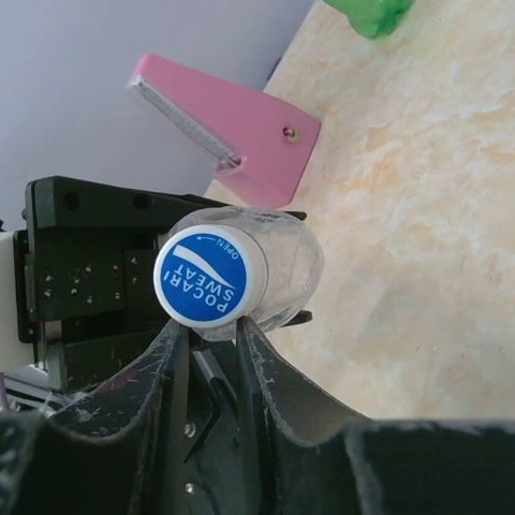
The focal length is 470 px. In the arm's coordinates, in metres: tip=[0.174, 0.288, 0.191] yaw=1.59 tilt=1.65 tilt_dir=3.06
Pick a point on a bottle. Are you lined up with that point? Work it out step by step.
Bottle: at (240, 258)
Where the gripper would land, going straight down: (509, 469)
Offset right in the image ≈ 0.028 m, after correcting for the viewing angle (in raw pixels, the point is left of the landing spot)
Offset up in the image ≈ -0.002 m
Image right, in the arm's axes = (cos(yaw), sin(yaw)) = (cos(1.59), sin(1.59)) = (-0.019, 1.000)
Image up, in the arm's axes = (-sin(yaw), cos(yaw)) = (-1.000, -0.019)
Move = offset right * image right + offset up * image up = 0.028 * (-0.019, 1.000) + (-0.002) * (-1.000, -0.019) = (0.001, 0.028) m
Target = tip + move = (0.174, 0.288) + (0.001, 0.028) = (0.175, 0.316) m
Length of the move = sqrt(0.001^2 + 0.028^2) = 0.028 m
Lined up (within 0.02 m)? 0.028 >= 0.02, so no
